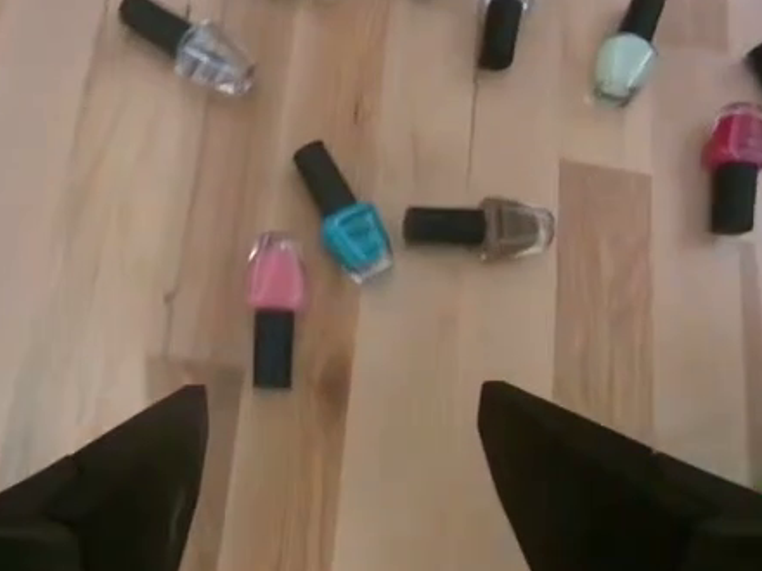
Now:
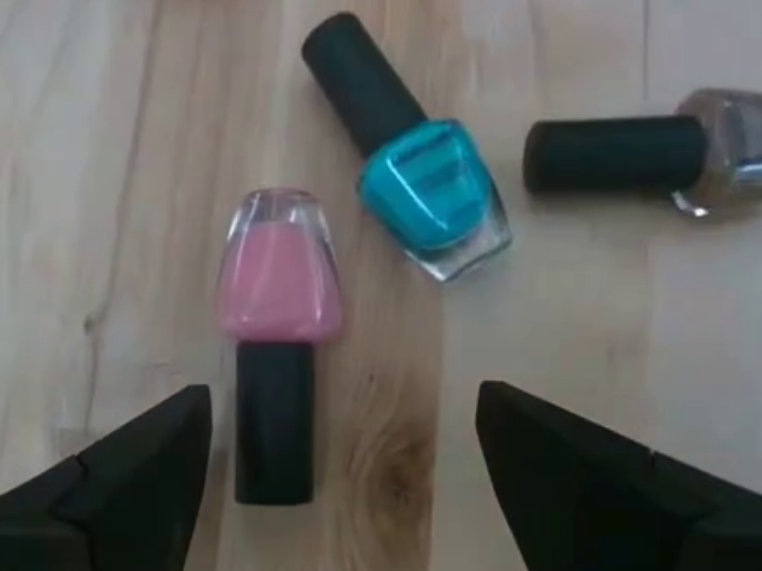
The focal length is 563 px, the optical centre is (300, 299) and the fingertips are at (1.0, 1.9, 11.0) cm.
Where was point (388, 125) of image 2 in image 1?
[336, 203]
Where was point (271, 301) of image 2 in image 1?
[272, 290]
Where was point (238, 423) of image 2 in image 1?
[254, 349]
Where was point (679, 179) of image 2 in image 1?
[474, 241]
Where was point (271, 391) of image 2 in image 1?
[271, 335]
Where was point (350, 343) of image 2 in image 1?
[311, 312]
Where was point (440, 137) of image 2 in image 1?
[362, 212]
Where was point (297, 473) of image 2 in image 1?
[283, 375]
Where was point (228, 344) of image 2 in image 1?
[249, 311]
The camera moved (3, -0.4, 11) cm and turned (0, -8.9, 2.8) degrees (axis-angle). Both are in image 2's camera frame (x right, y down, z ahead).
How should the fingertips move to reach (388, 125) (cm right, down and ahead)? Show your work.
Same point in image 1: (336, 203)
Lens distortion: small
With the camera's turn undone = (336, 203) rotated by (0, 8.9, -2.8) degrees = (420, 197)
Shift in y = 197 - 125 = 72 px
Pixels from centre = 197 - 299 = -102 px
Depth = (focal length * move down - pixels from centre * move ahead) / shift = (563 * (-0.4) - (-102) * 11) / 72 = (-225.2 - (-1122)) / 72 = 896.8 / 72 = 12.5 cm
Right of the camera = (x - centre x) * depth / focal length = (388 - 300) * 12.5 / 563 = 2.0 cm
Down from the camera = (y - centre y) * depth / focal length = (125 - 299) * 12.5 / 563 = -3.9 cm
From the fingertips = (right, down, depth) - fingertips = (2.0, -3.9, 12.5) - (1.0, 1.9, 11.0) = (1.0, -5.8, 1.5) cm
If I closed now, would that point be between the fingertips? no
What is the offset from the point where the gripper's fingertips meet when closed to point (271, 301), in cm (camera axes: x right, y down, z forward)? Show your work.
Same point in image 1: (272, 290)
Lens distortion: small
With the camera's turn undone = (272, 290) rotated by (0, 8.9, -2.8) degrees = (359, 289)
Shift in x = 359 - 271 = 88 px
Pixels from centre = 359 - 300 = 59 px
Depth = (focal length * move right - pixels from centre * move ahead) / shift = (563 * 3 - 59 * 11) / 88 = (1689 - 649) / 88 = 1040 / 88 = 11.8 cm
Right of the camera = (x - centre x) * depth / focal length = (271 - 300) * 11.8 / 563 = -0.6 cm
Down from the camera = (y - centre y) * depth / focal length = (301 - 299) * 11.8 / 563 = 0.0 cm
From the fingertips = (right, down, depth) - fingertips = (-0.6, 0.0, 11.8) - (1.0, 1.9, 11.0) = (-1.6, -1.9, 0.8) cm
If I closed now, would that point be between the fingertips? maybe
